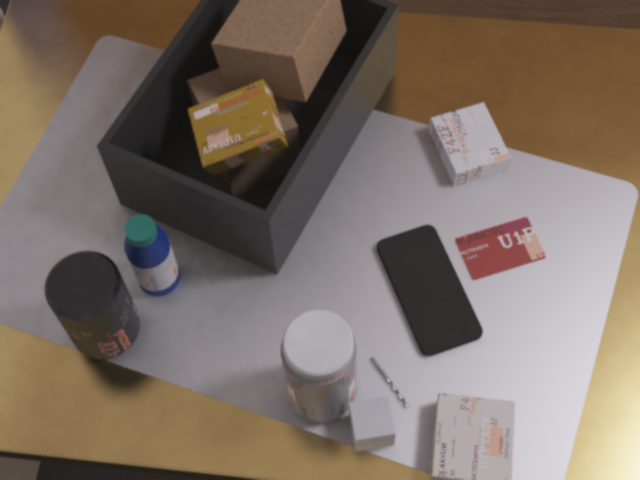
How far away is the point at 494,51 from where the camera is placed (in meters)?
1.236

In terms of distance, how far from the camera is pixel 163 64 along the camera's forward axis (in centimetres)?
109.0

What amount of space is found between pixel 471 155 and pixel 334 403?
332 millimetres

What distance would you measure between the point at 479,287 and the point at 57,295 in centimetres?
43.5

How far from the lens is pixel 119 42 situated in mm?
1258

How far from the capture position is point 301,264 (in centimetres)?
110.8

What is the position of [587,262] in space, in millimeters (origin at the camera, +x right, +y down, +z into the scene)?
(287, 24, 1099)

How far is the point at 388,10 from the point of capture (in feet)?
3.659

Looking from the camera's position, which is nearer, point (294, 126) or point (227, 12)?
point (294, 126)

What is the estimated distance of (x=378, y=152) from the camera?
117.2 centimetres

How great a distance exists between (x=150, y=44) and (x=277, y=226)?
0.360 m

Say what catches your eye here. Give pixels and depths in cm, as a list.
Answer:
- jar [319,365]: 91.3 cm

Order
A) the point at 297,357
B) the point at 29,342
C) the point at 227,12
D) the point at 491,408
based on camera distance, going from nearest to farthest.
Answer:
the point at 297,357
the point at 491,408
the point at 29,342
the point at 227,12

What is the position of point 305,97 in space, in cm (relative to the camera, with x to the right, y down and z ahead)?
(-1.5, -14.9, 106.7)

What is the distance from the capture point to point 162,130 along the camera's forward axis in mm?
1153

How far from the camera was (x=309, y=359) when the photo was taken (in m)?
0.916

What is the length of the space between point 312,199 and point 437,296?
0.171 meters

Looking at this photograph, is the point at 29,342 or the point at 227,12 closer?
the point at 29,342
